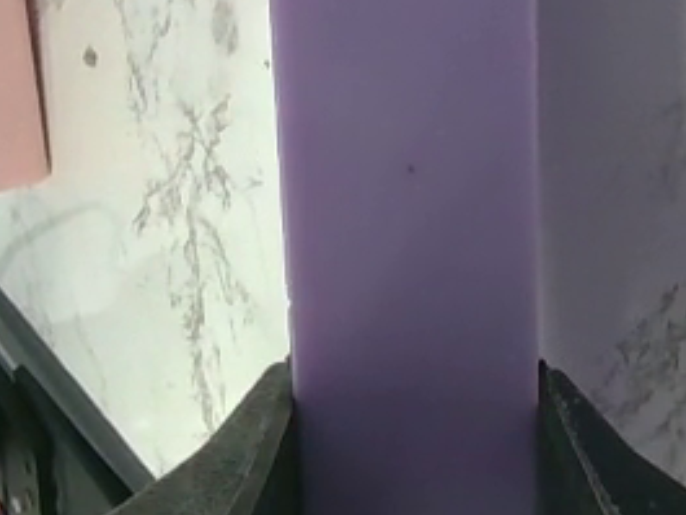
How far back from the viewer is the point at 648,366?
15.4 centimetres

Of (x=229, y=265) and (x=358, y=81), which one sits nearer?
(x=358, y=81)

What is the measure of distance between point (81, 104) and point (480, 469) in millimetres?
249

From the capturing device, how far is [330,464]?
127 millimetres

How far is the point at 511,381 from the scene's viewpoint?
0.12 m

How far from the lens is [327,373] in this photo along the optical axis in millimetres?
125

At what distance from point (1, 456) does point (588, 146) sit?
414mm

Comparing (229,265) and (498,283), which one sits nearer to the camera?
(498,283)

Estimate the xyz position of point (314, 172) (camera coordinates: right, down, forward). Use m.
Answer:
(-0.003, -0.010, 0.120)

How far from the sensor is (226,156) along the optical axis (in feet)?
0.85

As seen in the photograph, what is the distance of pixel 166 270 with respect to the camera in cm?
30.9

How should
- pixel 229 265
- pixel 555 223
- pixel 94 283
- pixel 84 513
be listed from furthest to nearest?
pixel 84 513 > pixel 94 283 > pixel 229 265 > pixel 555 223

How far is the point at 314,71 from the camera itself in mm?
118

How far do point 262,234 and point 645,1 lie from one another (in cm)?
13.2

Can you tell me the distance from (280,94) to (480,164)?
2.5 centimetres

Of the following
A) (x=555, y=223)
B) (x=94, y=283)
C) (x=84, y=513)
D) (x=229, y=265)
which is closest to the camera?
(x=555, y=223)

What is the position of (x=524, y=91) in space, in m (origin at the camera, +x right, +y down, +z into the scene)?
(0.021, -0.019, 0.115)

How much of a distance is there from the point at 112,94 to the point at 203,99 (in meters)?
0.06

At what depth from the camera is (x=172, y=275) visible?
0.31 meters

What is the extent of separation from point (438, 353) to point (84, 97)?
0.798 ft

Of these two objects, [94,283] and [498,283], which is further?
[94,283]

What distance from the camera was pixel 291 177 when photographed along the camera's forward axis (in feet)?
0.40

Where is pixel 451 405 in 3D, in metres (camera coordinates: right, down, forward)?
(0.013, 0.018, 0.124)
